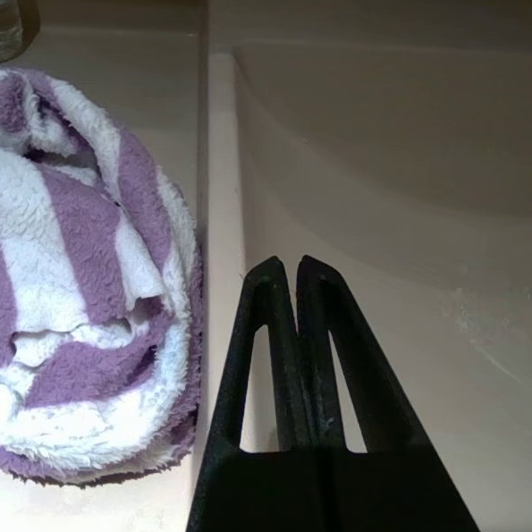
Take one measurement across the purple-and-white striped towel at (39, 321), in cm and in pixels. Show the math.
Physical size ≈ 16.8 cm
Edges: (33, 479), (50, 77)
Size in the image = √((50 − 33)² + (479 − 77)²) = 402 px
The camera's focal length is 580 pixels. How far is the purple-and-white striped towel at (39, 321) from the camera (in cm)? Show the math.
Depth = focal length × physical size / size in the image = 580 × 16.8 / 402 = 24.2 cm
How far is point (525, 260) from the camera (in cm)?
38.8
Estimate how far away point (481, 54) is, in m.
0.364
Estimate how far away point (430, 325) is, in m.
0.338
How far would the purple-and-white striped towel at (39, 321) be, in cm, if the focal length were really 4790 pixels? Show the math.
Depth = focal length × physical size / size in the image = 4790 × 16.8 / 402 = 200.2 cm
